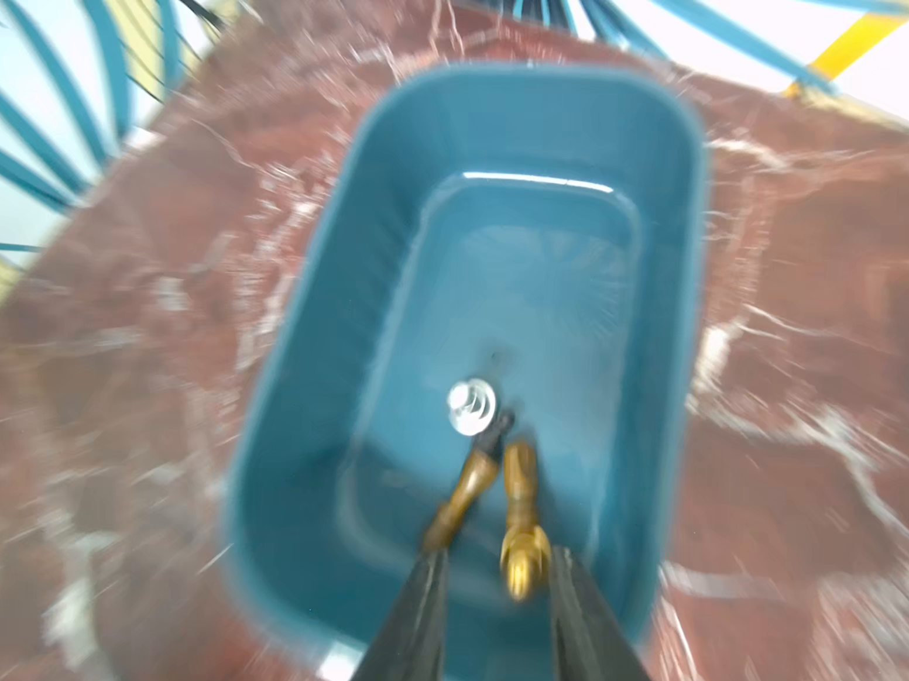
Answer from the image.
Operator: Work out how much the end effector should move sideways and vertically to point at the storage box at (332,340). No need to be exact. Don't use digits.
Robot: Eight centimetres left, then zero centimetres up.
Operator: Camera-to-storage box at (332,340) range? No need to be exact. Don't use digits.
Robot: Twenty centimetres.
